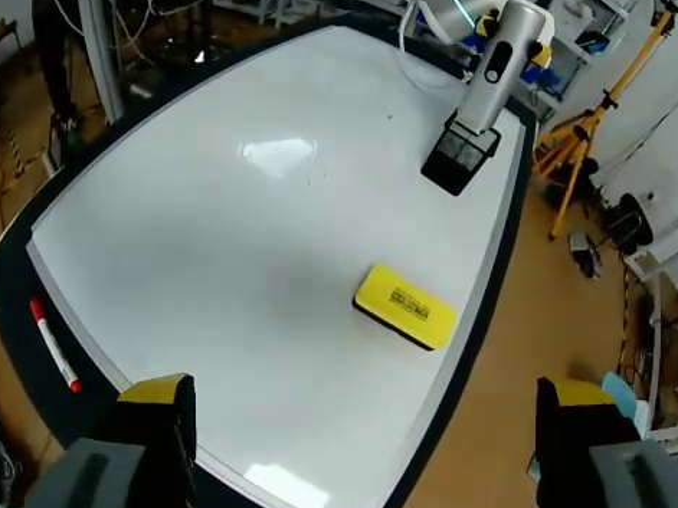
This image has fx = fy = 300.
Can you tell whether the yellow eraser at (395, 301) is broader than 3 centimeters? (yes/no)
Yes
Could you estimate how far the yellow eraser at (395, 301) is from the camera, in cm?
It's roughly 31.3 centimeters from the lens.
